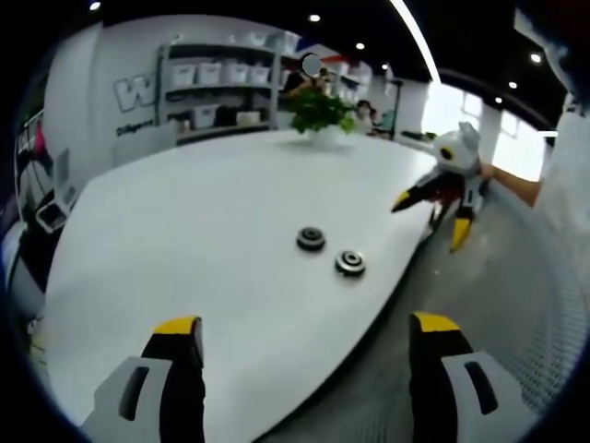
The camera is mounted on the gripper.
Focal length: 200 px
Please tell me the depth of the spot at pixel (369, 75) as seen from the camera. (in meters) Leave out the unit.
3.476
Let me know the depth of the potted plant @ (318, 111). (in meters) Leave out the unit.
0.778
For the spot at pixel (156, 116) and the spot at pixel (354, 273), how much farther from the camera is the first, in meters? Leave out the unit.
1.361
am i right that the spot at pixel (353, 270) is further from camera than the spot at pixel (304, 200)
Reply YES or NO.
NO
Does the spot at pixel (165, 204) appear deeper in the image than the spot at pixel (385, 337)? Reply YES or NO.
YES
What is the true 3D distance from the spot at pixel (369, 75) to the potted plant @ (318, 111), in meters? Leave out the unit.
4.412
